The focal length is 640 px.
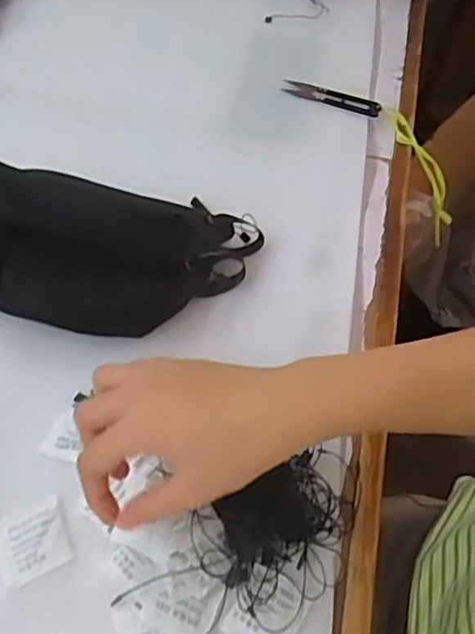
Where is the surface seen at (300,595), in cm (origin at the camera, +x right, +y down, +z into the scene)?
(3.9, 16.1, 40.4)

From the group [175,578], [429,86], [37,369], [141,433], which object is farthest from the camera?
[429,86]

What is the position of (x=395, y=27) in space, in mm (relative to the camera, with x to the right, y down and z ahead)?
(192, -354, 725)

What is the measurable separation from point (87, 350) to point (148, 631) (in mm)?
189

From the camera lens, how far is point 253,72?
68.8 centimetres

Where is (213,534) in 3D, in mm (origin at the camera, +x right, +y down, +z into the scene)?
(-12, 128, 413)

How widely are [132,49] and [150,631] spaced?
1.874ft

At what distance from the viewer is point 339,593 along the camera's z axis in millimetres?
409

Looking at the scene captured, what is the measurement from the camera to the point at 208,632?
0.394m

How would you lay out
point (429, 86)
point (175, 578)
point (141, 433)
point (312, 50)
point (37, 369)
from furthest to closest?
point (429, 86) > point (312, 50) > point (37, 369) > point (175, 578) > point (141, 433)

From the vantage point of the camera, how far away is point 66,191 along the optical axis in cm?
51.6

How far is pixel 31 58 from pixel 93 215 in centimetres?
30.7

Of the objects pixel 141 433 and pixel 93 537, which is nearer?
pixel 141 433

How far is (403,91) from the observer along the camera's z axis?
67.6 cm

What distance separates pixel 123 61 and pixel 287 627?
57.6cm

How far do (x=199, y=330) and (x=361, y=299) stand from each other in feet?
0.438

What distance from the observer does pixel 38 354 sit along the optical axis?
49.2 cm

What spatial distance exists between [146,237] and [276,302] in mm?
114

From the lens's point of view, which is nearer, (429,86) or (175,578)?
(175,578)

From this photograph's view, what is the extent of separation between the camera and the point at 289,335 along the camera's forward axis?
50.1 centimetres

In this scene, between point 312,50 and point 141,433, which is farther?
point 312,50

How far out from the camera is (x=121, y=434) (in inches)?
14.09

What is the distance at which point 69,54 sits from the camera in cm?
70.6
